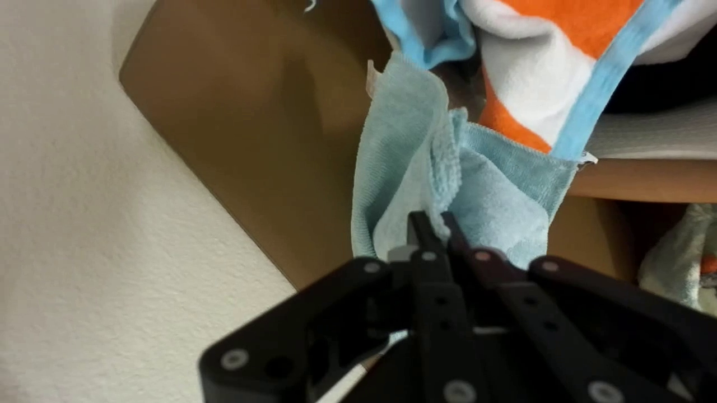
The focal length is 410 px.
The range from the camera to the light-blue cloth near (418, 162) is one hundred seventy-two millimetres.
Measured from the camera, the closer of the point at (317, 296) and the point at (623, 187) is the point at (317, 296).
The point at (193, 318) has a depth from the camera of three hundred twenty-four millimetres.
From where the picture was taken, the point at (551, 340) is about eighty-five millimetres away.
